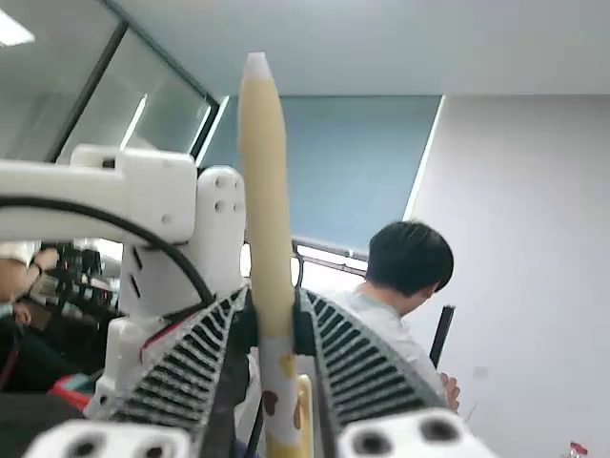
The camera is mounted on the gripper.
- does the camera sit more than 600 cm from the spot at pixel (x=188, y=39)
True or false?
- false
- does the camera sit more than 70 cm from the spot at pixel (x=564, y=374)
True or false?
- true
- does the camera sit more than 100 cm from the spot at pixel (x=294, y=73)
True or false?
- true
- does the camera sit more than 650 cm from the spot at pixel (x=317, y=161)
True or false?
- false
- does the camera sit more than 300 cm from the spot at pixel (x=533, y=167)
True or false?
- false
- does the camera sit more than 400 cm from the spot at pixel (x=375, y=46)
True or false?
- false
